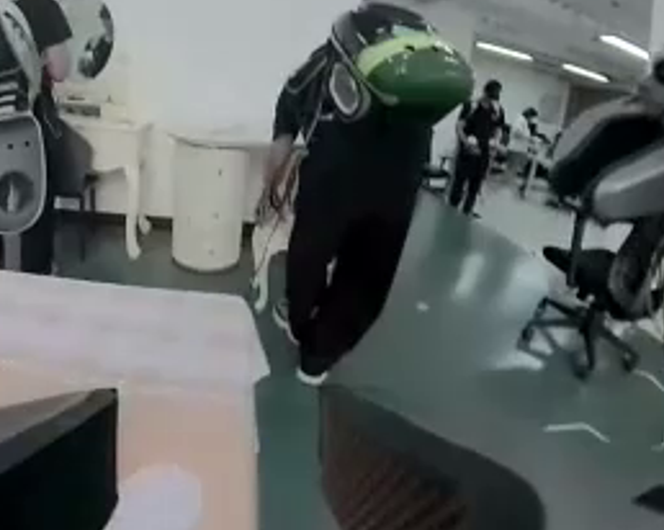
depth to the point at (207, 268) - 208.8 cm
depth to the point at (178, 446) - 29.6 cm
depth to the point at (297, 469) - 120.2 cm
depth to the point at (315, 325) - 150.3 cm
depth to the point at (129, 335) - 39.8 cm
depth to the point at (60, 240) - 198.0 cm
